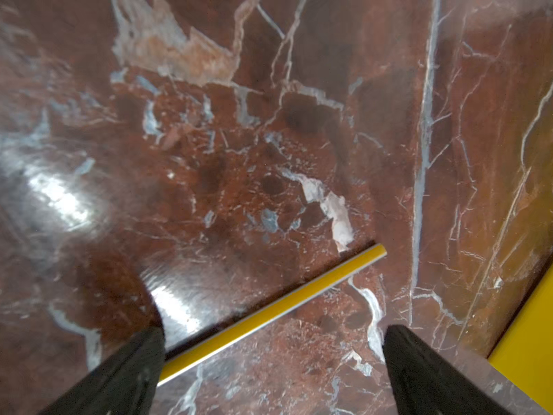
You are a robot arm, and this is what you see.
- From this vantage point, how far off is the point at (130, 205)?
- 80 millimetres
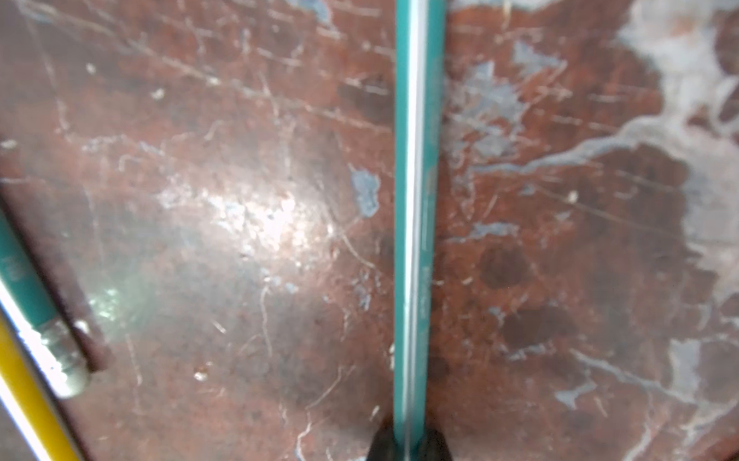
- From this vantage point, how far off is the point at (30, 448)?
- 120 millimetres
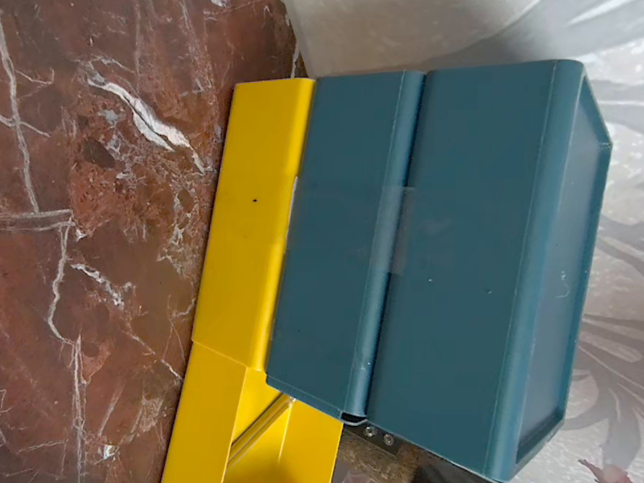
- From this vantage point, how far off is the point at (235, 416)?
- 360 millimetres
